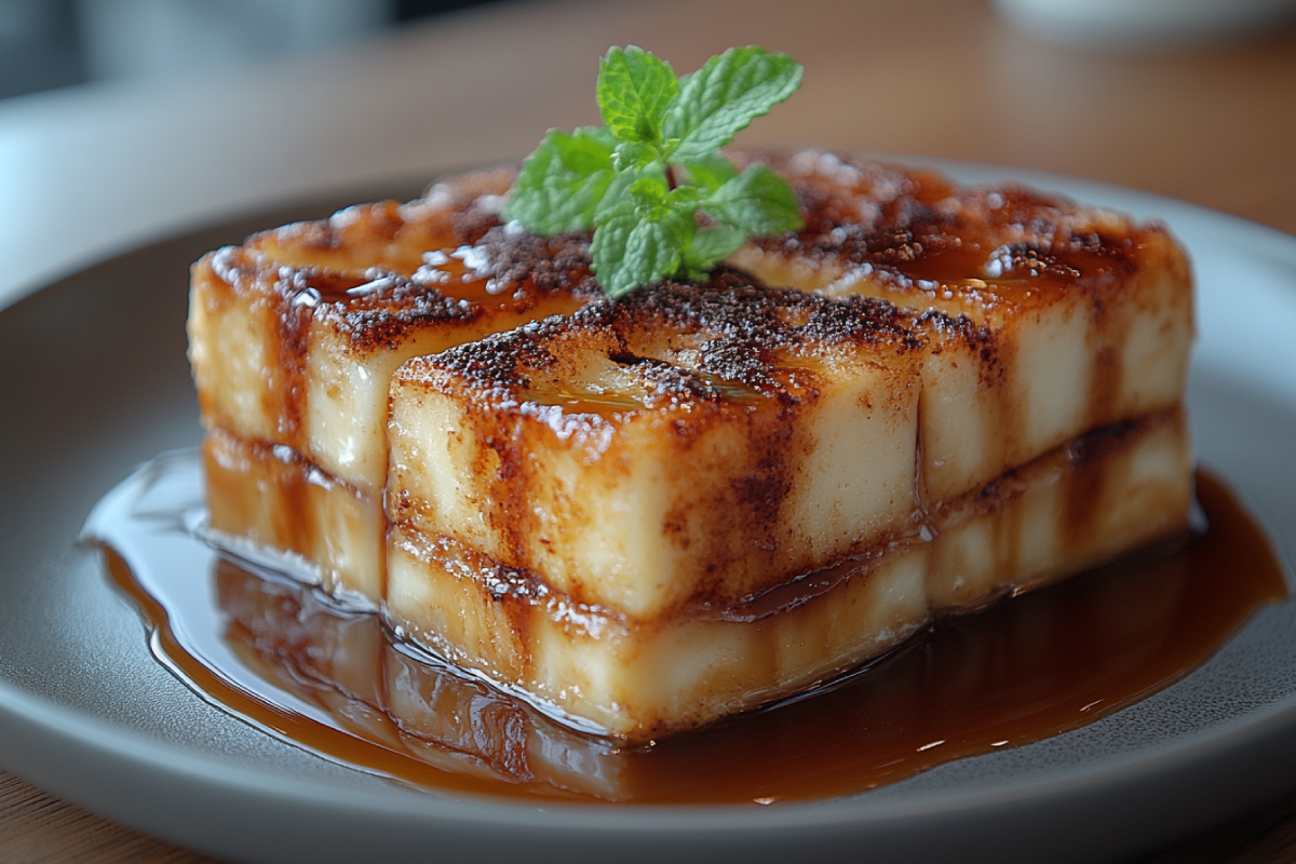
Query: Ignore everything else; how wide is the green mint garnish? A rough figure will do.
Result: 4 centimeters.
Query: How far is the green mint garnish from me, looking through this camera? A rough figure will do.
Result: 24 centimeters.
